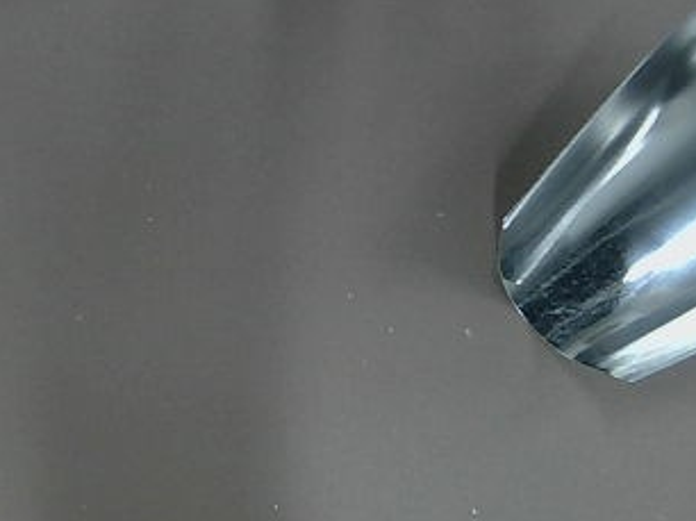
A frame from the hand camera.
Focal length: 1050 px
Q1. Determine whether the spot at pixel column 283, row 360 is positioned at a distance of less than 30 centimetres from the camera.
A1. no

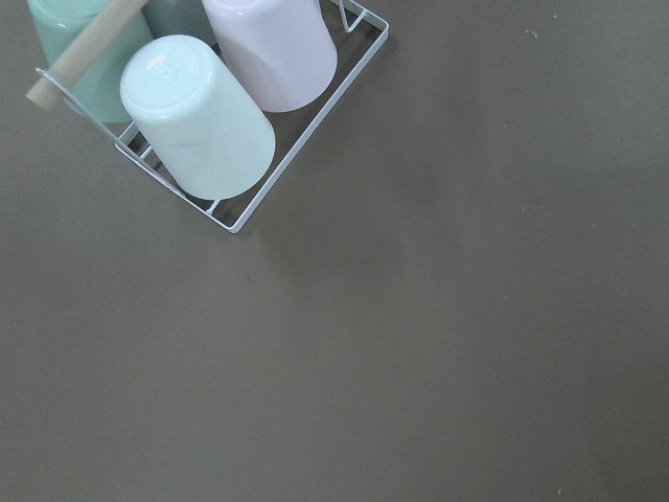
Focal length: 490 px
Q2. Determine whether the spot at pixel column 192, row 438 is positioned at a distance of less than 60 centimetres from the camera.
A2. yes

